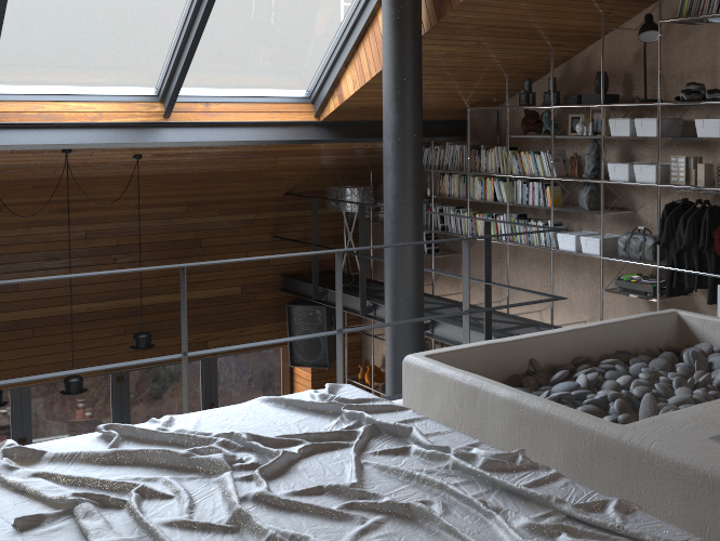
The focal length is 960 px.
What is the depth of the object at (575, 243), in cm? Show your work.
Opposite edges: (556, 235), (597, 234)
Real span ≈ 33.0 cm
Span in the image = √((597 - 556)² + (235 - 234)²) = 41 px
Distance = focal length · real span / span in the image = 960 · 33.0 / 41 = 772.7 cm
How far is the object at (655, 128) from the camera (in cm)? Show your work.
Opposite edges: (635, 127), (682, 127)
Real span ≈ 34.7 cm
Span in the image = 682 - 635 = 47 px
Distance = focal length · real span / span in the image = 960 · 34.7 / 47 = 708.8 cm
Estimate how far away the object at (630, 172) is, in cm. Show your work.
Opposite edges: (608, 171), (655, 173)
Real span ≈ 36.1 cm
Span in the image = √((655 - 608)² + (173 - 171)²) = 47 px
Distance = focal length · real span / span in the image = 960 · 36.1 / 47 = 737.4 cm
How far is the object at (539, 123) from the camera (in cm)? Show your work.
Opposite edges: (520, 122), (557, 122)
Real span ≈ 31.2 cm
Span in the image = 557 - 520 = 37 px
Distance = focal length · real span / span in the image = 960 · 31.2 / 37 = 809.5 cm
